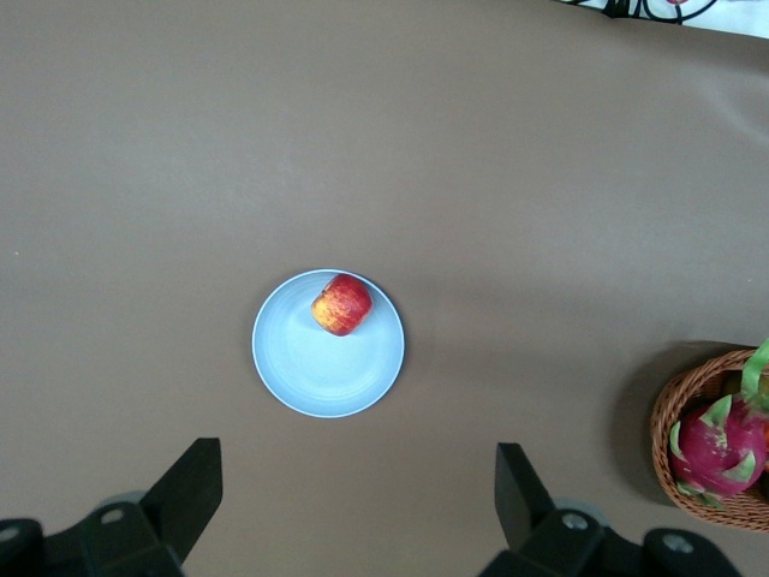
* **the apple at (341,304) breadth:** 7.2cm
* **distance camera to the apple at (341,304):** 55.4cm
